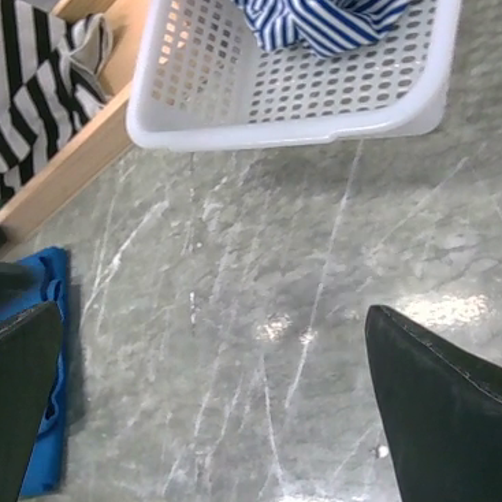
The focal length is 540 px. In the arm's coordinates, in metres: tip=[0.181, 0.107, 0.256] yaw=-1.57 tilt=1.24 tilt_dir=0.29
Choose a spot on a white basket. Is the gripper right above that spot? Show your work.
White basket: at (208, 90)
Where the gripper would land: (481, 360)
Gap right in the picture ≈ -0.193 m
Gap up in the picture ≈ 0.242 m
Picture right, in the arm's axes = (cos(yaw), sin(yaw)) = (cos(-1.57), sin(-1.57)) = (0.001, -1.000)
Picture up, in the arm's axes = (-sin(yaw), cos(yaw)) = (1.000, 0.001)
Move = gap right × picture right + gap up × picture up = -0.193 × (0.001, -1.000) + 0.242 × (1.000, 0.001) = (0.242, 0.193) m
Goal = tip + move = (0.181, 0.107) + (0.242, 0.193) = (0.423, 0.300) m
Distance to move = √(0.242² + 0.193²) = 0.310 m
Lined up (within 0.02 m)? 0.310 ≥ 0.02, so no
